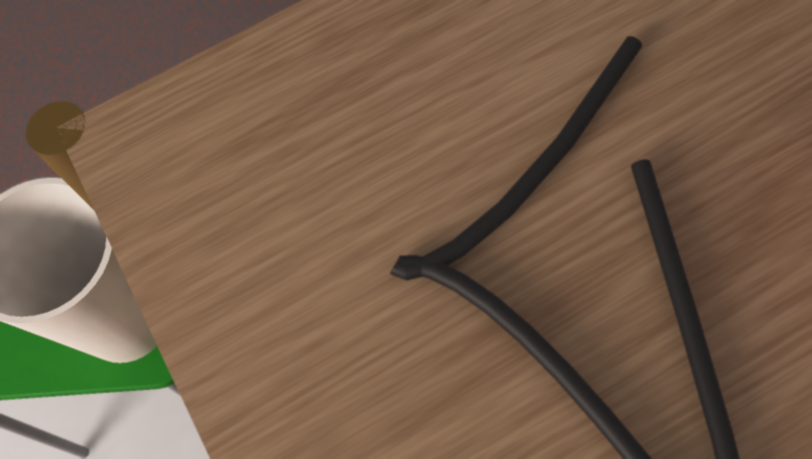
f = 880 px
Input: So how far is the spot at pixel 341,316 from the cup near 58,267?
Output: Measured in 3D, the distance from the spot at pixel 341,316 to the cup near 58,267 is 10.8 inches.
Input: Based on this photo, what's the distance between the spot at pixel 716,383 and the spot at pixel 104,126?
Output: Measured in 3D, the distance from the spot at pixel 716,383 to the spot at pixel 104,126 is 7.8 inches.
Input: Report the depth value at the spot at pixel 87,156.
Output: The range from the camera to the spot at pixel 87,156 is 10.9 inches.
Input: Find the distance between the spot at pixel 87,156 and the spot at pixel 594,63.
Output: Measured in 3D, the distance from the spot at pixel 87,156 to the spot at pixel 594,63 is 6.3 inches.
